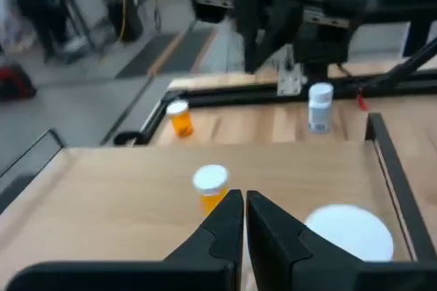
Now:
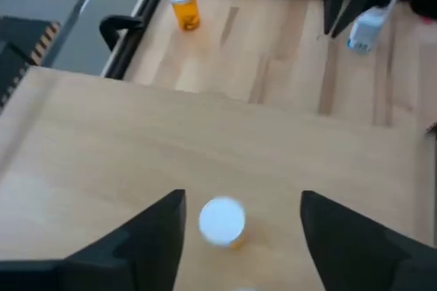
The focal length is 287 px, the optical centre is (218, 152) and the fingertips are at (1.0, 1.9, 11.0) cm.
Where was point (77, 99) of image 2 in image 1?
[96, 164]
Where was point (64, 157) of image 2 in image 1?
[83, 201]
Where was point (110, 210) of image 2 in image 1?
[131, 228]
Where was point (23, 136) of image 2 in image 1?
[47, 193]
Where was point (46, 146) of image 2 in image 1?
[67, 196]
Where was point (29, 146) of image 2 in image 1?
[52, 198]
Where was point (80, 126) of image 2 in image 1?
[98, 179]
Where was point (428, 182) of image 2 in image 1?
[375, 167]
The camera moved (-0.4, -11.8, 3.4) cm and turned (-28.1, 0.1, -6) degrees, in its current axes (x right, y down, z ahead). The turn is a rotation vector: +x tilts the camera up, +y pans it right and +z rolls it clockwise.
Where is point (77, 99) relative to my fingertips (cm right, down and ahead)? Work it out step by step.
In image 1: (96, 164)
Lens distortion: small
With the camera's turn undone = (96, 164) rotated by (28.1, -0.1, 6) degrees = (88, -1)
Disparity in y = -1 - 99 = -100 px
Pixels from centre = -1 - 152 = -153 px
Depth = (focal length * move down - pixels from centre * move ahead) / disparity = (287 * (-11.8) - (-153) * 3.4) / (-100) = (-3386.6 - (-520.2)) / (-100) = -2866.4 / (-100) = 28.7 cm
Right of the camera = (x - centre x) * depth / focal length = (77 - 218) * 28.7 / 287 = -14.1 cm
Down from the camera = (y - centre y) * depth / focal length = (99 - 152) * 28.7 / 287 = -5.3 cm
From the fingertips = (right, down, depth) - fingertips = (-14.1, -5.3, 28.7) - (1.0, 1.9, 11.0) = (-15.1, -7.2, 17.7) cm
Is that point where the fingertips would close? no
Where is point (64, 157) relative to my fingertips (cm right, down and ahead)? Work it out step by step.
In image 1: (83, 201)
Lens distortion: small
With the camera's turn undone = (83, 201) rotated by (28.1, -0.1, 6) degrees = (79, 41)
Disparity in y = 41 - 157 = -116 px
Pixels from centre = 41 - 152 = -111 px
Depth = (focal length * move down - pixels from centre * move ahead) / disparity = (287 * (-11.8) - (-111) * 3.4) / (-116) = (-3386.6 - (-377.4)) / (-116) = -3009.2 / (-116) = 25.9 cm
Right of the camera = (x - centre x) * depth / focal length = (64 - 218) * 25.9 / 287 = -13.9 cm
Down from the camera = (y - centre y) * depth / focal length = (157 - 152) * 25.9 / 287 = 0.5 cm
From the fingertips = (right, down, depth) - fingertips = (-13.9, 0.5, 25.9) - (1.0, 1.9, 11.0) = (-14.9, -1.4, 14.9) cm
Is that point where the fingertips would close? no
